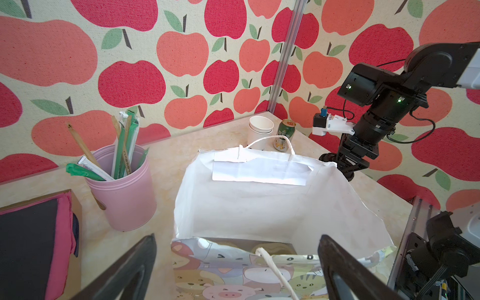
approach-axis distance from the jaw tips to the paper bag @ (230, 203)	16cm.
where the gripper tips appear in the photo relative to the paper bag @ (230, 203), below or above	Below.
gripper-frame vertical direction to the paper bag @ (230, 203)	Down.
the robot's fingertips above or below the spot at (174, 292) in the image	Above.
